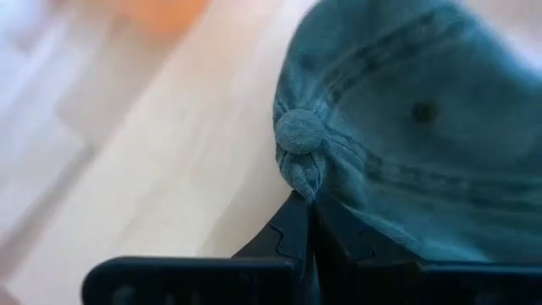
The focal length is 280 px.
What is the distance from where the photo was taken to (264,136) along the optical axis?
16.8cm

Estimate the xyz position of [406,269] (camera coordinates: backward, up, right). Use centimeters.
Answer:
(-3.5, -1.5, 1.7)

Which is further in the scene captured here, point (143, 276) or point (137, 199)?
point (137, 199)

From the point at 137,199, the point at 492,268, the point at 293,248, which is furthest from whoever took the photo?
the point at 137,199

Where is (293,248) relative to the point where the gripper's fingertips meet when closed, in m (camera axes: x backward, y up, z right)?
(0.046, -0.002, -0.005)

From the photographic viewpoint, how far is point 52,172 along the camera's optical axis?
0.170 m

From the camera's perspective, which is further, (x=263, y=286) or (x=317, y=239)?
(x=317, y=239)

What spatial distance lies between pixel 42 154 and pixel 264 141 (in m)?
0.141

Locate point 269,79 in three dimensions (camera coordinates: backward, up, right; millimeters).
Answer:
(-173, 48, -2)

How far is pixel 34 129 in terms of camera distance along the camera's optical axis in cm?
17.5

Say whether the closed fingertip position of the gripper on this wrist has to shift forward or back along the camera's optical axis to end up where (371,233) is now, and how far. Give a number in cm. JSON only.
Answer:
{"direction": "back", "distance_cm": 4.1}

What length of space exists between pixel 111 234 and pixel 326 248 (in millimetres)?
146

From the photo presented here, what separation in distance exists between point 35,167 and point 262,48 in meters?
0.162

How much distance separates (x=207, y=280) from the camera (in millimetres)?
36

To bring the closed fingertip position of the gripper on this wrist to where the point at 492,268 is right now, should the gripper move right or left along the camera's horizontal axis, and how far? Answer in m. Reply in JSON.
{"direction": "right", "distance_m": 0.017}

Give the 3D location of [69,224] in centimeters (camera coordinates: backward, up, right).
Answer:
(-16.5, -4.2, -12.5)

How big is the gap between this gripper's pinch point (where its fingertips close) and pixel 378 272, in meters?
0.069

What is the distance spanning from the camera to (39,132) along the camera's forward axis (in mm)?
174

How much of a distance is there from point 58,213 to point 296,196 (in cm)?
15.8

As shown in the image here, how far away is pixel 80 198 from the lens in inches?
6.59

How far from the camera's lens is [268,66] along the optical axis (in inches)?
6.86

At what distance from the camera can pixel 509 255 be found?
0.136 meters

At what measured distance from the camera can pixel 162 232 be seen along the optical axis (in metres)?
0.162

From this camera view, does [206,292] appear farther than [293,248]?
No

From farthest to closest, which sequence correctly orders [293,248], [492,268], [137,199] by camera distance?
1. [137,199]
2. [293,248]
3. [492,268]

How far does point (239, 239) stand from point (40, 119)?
150 mm

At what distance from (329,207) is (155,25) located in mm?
169
